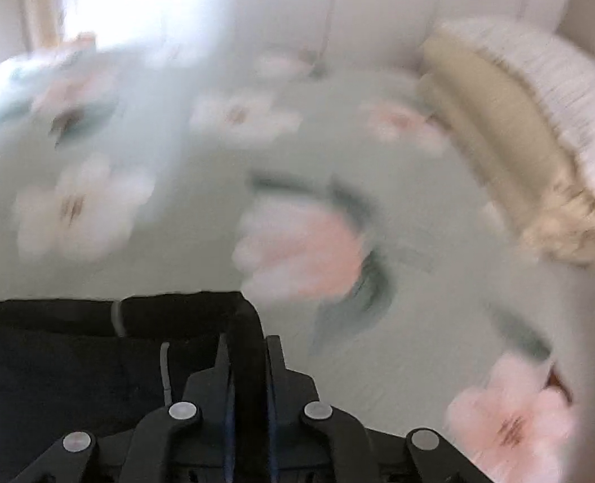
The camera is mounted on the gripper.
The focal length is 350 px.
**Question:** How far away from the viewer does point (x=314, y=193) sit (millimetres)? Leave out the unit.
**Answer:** 458

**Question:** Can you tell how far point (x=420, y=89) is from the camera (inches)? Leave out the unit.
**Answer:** 33.3

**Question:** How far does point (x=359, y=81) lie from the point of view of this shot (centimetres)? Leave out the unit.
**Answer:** 80.0

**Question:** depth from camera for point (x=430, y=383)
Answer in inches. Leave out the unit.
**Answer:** 12.0

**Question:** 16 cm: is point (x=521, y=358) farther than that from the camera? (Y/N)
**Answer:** Y

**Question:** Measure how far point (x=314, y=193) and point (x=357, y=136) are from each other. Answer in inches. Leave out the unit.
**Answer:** 7.8

